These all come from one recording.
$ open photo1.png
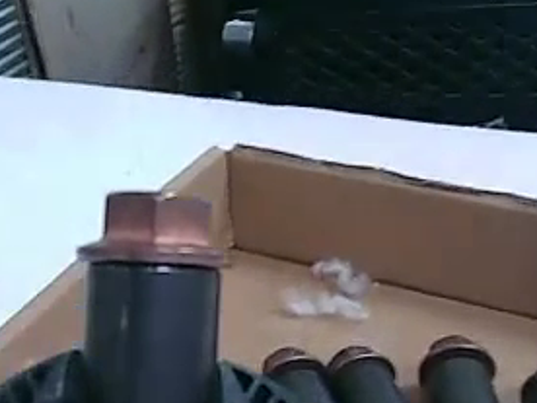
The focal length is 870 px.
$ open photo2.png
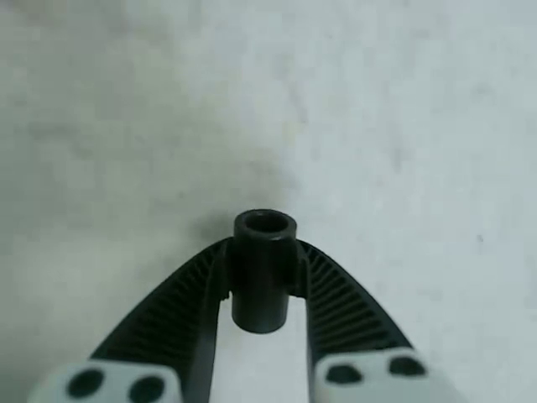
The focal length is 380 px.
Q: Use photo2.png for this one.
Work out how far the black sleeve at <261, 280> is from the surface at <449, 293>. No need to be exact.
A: It comes to 80 millimetres.
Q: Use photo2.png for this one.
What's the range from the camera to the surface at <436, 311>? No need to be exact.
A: That's 151 millimetres.
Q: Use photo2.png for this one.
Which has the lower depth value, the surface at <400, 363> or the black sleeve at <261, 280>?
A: the surface at <400, 363>
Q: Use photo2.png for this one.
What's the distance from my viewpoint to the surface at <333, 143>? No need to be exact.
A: 136 millimetres, roughly.
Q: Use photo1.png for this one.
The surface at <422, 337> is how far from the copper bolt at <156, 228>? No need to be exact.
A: Looks like 179 millimetres.
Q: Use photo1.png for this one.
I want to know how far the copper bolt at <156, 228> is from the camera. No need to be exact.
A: Estimated at 120 millimetres.
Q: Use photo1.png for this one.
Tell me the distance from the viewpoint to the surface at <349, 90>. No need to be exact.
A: 770 millimetres.
